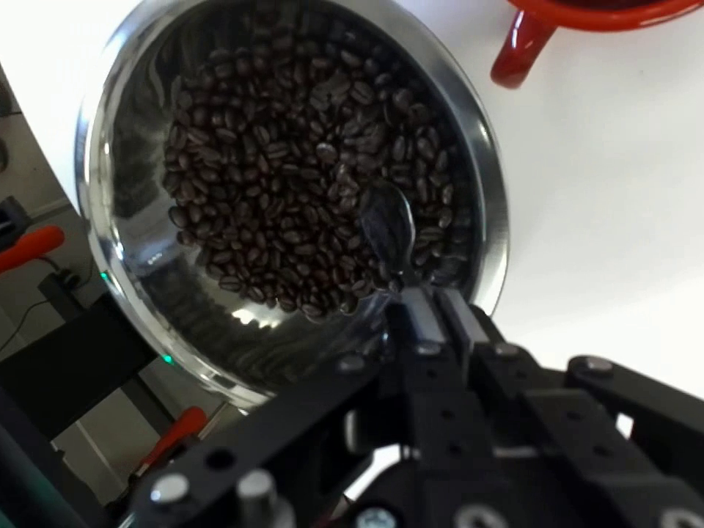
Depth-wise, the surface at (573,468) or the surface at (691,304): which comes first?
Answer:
surface at (573,468)
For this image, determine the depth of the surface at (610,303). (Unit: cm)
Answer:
27.5
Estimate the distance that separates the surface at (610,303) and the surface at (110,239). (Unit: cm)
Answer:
24.6
